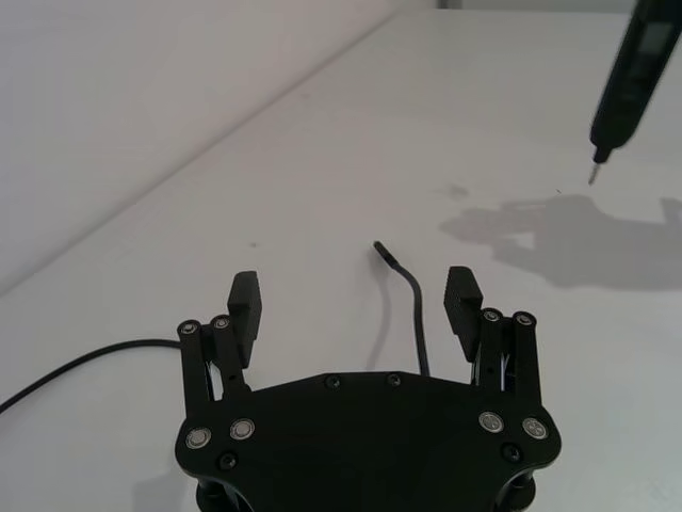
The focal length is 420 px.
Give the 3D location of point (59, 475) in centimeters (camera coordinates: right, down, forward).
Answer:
(-17.2, 13.3, 25.4)

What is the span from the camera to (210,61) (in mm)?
503

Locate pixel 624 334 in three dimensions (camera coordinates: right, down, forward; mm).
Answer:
(195, 52, 284)

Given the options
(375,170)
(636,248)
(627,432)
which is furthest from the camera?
(375,170)

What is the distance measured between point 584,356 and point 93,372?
34.6cm

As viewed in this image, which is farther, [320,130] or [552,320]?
[320,130]

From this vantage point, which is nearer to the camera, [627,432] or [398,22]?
[627,432]

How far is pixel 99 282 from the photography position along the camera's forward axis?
374 mm

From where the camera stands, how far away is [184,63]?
1.552ft

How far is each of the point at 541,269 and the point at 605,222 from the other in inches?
3.40

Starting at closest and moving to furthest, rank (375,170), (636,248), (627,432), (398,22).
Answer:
(627,432) → (636,248) → (375,170) → (398,22)

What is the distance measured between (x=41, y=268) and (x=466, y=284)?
402 mm

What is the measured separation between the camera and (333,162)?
513mm

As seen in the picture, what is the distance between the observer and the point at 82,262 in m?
0.39

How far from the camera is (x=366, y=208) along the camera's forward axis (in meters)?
0.43

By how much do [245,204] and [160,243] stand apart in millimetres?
95

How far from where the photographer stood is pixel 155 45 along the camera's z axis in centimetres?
43.4

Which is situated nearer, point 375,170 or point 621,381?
point 621,381

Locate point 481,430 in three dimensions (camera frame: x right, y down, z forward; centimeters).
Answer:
(3.4, 4.2, 10.1)

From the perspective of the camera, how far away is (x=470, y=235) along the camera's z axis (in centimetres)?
37.8

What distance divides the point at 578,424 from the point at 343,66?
687 mm

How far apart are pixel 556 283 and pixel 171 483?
0.30m

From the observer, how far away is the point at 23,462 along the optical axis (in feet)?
0.86
